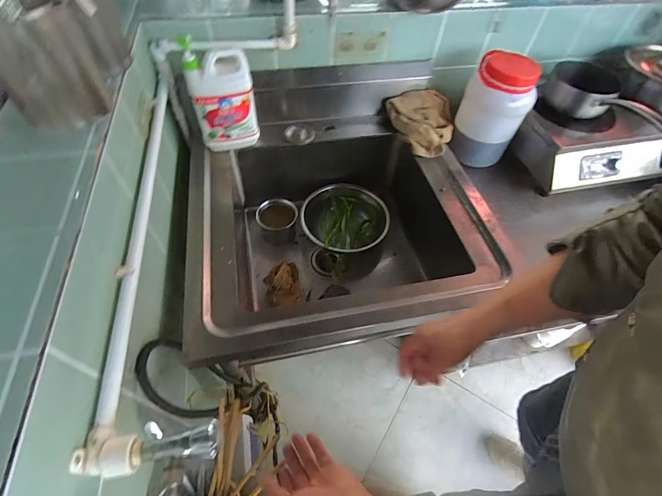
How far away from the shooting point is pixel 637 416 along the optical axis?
0.789 ft

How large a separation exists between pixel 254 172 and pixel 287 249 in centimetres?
25.8

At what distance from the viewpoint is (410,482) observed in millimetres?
1189

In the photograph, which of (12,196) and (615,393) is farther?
(12,196)

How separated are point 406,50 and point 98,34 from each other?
0.779m

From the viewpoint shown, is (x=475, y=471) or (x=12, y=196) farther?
(x=475, y=471)

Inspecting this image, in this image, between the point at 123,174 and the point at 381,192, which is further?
the point at 381,192

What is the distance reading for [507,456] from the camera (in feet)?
3.968

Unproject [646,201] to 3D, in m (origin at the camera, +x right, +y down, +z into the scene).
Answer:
(0.324, -0.048, 0.351)

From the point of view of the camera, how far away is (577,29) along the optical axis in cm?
93.6

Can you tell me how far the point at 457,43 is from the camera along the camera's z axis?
0.949 meters

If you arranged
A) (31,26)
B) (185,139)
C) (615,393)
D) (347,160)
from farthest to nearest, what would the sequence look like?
(347,160) → (185,139) → (31,26) → (615,393)

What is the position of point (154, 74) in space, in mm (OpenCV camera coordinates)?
(-399, -392, 773)

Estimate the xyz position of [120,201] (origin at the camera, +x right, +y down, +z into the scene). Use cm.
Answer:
(-32.6, -7.1, 53.0)

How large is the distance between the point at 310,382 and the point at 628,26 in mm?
1530

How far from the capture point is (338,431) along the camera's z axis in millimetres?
1321

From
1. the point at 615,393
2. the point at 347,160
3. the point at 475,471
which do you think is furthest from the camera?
the point at 475,471

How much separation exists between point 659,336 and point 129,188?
666mm

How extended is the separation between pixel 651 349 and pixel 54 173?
68.5cm

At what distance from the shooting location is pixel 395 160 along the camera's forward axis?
1.038 meters

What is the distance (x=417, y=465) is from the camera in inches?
48.19

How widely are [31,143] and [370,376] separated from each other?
125.1cm

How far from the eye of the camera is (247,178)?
1.076 m
